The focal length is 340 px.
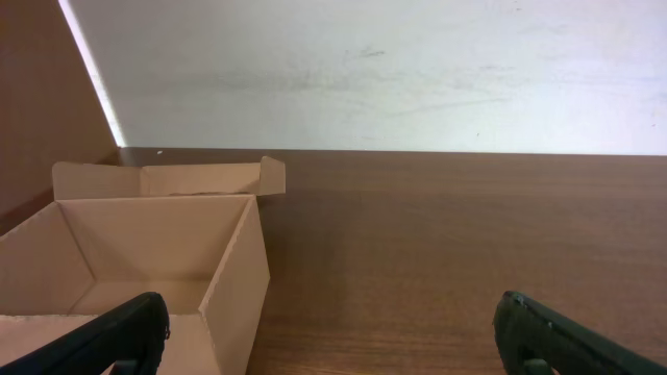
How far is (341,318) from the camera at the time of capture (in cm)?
30.3

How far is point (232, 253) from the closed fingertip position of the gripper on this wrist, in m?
0.156

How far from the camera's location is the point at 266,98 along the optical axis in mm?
611

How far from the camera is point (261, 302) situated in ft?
1.036

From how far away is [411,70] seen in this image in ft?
1.803

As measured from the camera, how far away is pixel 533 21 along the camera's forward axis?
19.29 inches

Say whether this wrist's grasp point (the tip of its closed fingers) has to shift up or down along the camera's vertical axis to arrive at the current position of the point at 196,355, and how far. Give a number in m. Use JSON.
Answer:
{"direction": "down", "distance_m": 0.066}

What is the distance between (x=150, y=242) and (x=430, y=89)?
0.465m

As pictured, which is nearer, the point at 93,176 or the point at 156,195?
the point at 93,176

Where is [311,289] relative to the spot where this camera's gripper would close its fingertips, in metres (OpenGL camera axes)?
(-0.022, -0.066, -0.240)

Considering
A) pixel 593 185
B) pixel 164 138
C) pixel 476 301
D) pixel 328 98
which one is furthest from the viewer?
pixel 164 138

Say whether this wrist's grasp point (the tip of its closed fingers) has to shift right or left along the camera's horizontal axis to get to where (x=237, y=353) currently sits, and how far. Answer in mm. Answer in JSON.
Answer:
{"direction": "left", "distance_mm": 68}

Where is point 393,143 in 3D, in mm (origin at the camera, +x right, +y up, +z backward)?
(107, 82, -618)

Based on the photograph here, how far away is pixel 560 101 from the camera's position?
539 millimetres

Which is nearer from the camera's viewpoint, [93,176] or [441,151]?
[93,176]

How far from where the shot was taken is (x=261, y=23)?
0.547m

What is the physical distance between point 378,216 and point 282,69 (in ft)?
1.029

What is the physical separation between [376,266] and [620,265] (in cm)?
24.8

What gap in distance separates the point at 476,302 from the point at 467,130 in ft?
1.176

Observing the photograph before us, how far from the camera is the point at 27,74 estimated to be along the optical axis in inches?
20.61

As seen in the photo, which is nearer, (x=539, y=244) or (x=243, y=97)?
(x=539, y=244)

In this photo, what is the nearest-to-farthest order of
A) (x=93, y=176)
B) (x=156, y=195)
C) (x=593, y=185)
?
(x=93, y=176), (x=156, y=195), (x=593, y=185)

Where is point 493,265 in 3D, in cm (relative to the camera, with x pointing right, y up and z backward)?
(16.6, -8.0, -35.2)

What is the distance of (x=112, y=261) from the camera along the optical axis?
341 millimetres

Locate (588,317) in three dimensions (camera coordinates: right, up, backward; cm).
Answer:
(22.0, -11.2, -29.0)

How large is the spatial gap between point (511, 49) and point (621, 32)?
0.146 meters

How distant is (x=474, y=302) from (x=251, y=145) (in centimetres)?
49.6
